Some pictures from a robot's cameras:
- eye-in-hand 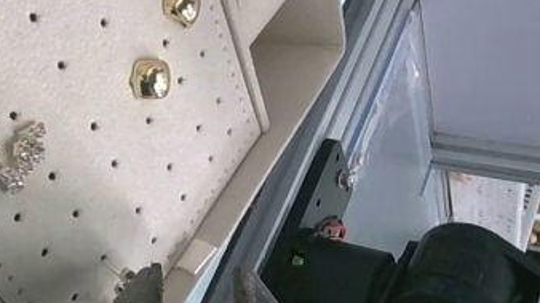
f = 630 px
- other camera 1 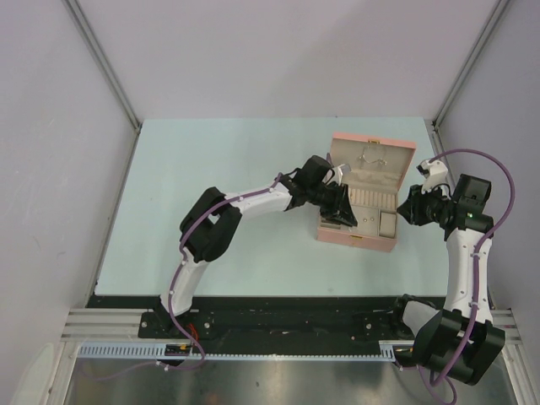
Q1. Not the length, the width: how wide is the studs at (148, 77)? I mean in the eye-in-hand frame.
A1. 1.0 cm.

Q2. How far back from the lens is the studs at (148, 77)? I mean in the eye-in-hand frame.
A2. 15.2 cm.

